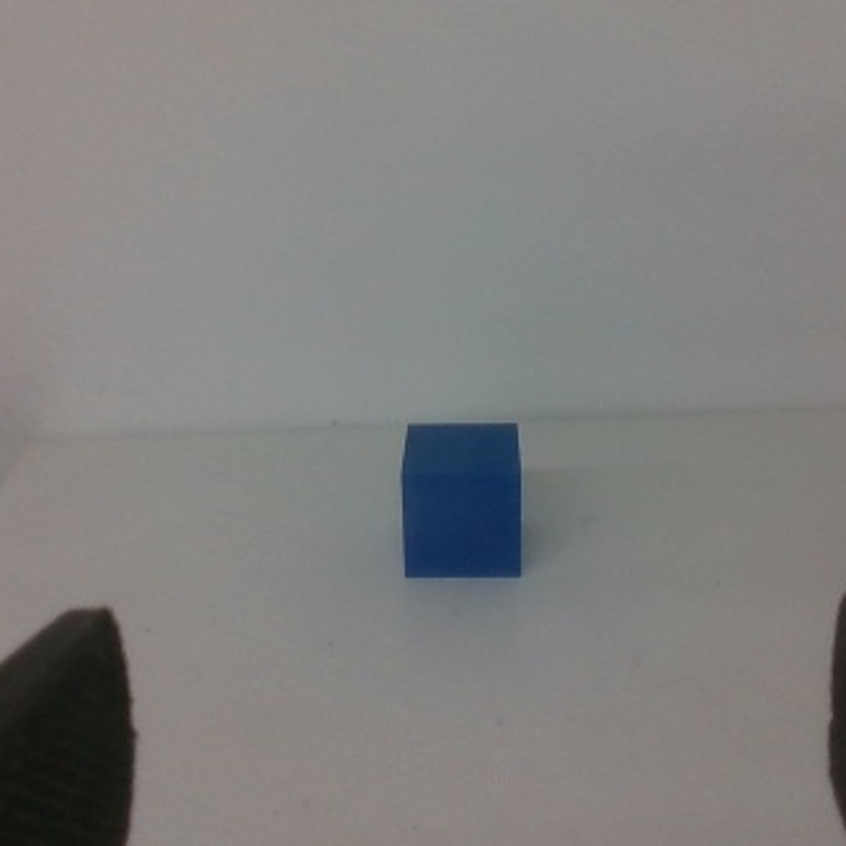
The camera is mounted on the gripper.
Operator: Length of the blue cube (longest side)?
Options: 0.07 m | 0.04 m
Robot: 0.07 m
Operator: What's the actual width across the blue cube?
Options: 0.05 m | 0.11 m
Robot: 0.05 m
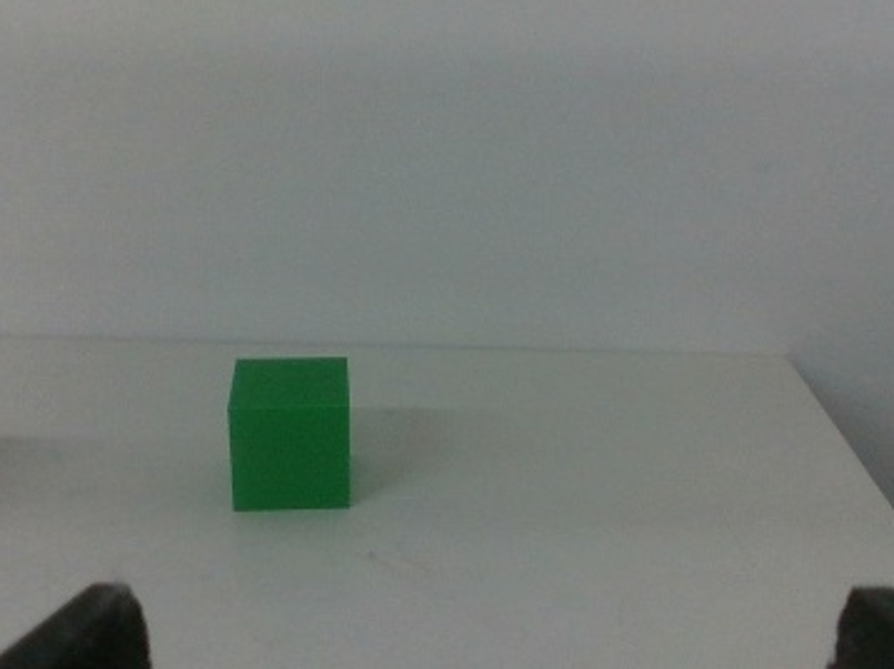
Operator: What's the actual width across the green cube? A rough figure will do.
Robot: 0.05 m
